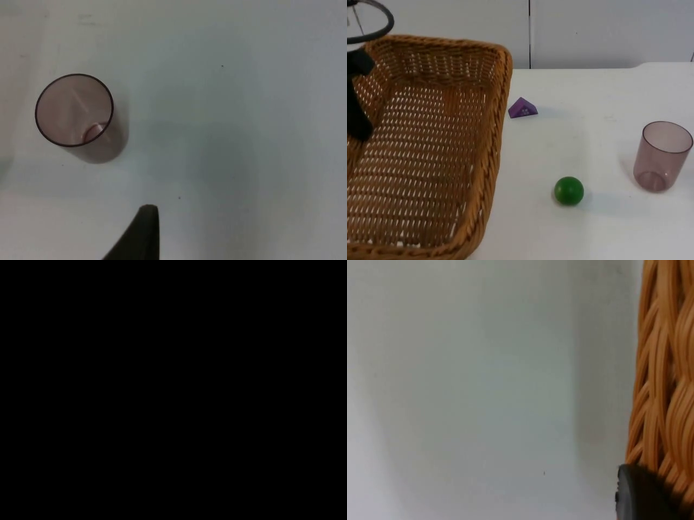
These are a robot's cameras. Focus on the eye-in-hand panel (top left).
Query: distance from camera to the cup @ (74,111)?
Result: 0.350 m
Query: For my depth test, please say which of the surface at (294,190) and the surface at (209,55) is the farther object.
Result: the surface at (209,55)
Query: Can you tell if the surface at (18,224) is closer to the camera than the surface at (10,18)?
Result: yes
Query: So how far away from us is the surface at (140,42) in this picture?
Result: 0.423 m
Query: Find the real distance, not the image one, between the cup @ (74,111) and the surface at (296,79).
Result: 0.259 m
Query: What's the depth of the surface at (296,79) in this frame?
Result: 0.399 m
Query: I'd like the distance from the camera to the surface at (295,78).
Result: 0.399 m
